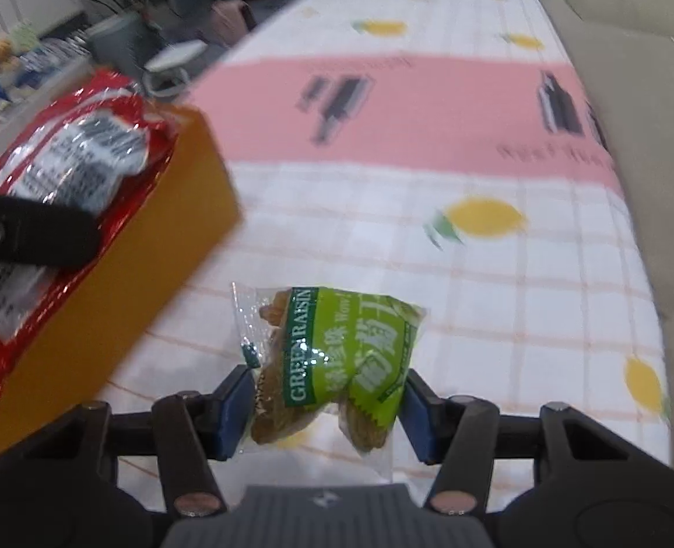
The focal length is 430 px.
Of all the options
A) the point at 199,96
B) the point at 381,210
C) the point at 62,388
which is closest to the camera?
the point at 62,388

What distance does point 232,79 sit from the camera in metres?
0.66

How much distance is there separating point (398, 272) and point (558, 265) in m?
0.14

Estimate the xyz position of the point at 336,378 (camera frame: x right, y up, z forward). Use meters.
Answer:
(0.000, -0.028, 0.116)

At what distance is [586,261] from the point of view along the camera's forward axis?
32.5 cm

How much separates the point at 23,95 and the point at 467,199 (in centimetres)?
172.1

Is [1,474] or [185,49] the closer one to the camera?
[1,474]

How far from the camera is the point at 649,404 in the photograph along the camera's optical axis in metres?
0.24

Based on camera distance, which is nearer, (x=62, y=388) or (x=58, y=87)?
(x=62, y=388)

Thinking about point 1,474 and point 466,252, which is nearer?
point 1,474

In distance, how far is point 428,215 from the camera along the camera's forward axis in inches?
15.27

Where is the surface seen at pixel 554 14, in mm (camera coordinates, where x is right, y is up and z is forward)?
(478, 562, 740)

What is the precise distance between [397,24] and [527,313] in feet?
2.16

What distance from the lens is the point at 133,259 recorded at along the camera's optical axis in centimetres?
27.2

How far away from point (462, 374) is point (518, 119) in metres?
0.34

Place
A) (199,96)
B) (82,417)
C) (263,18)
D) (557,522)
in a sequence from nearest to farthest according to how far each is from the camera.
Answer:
1. (557,522)
2. (82,417)
3. (199,96)
4. (263,18)

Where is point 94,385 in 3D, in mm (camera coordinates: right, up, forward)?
(-177, -82, 277)

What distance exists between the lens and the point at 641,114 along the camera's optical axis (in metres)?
0.46

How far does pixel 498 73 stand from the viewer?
0.55m

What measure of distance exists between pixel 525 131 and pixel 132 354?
0.46 meters

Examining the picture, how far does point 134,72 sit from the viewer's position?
1.50 metres

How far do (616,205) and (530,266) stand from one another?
0.13 m

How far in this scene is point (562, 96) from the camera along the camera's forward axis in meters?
0.49
